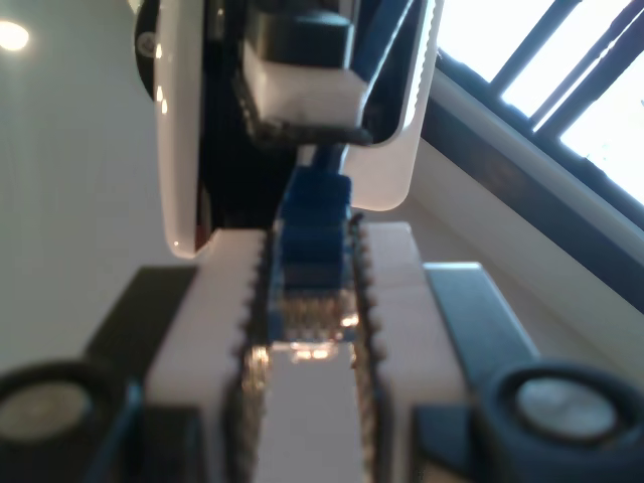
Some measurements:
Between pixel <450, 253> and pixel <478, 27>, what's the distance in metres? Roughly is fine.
0.8 meters

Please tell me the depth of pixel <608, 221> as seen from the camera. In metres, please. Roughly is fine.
2.1 meters

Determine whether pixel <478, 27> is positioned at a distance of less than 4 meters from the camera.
yes

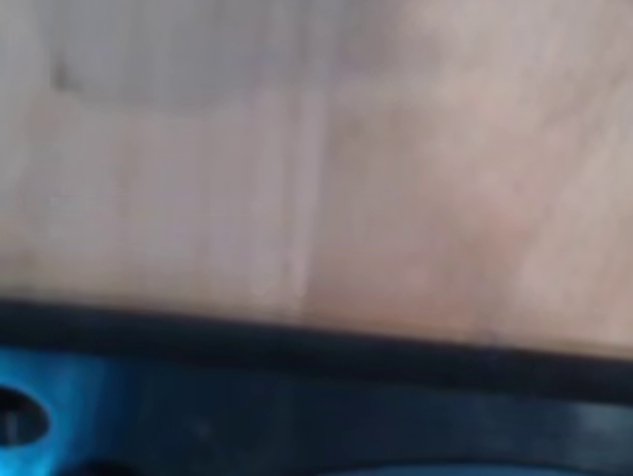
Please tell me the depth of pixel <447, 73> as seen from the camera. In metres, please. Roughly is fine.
0.1 meters

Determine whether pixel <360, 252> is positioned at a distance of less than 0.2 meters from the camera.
yes

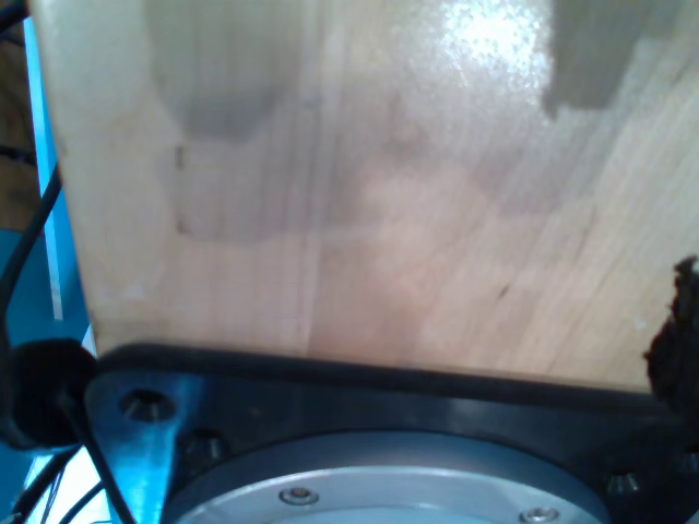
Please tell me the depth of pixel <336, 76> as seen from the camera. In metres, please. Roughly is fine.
0.1 meters

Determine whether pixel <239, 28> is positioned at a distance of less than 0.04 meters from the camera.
no

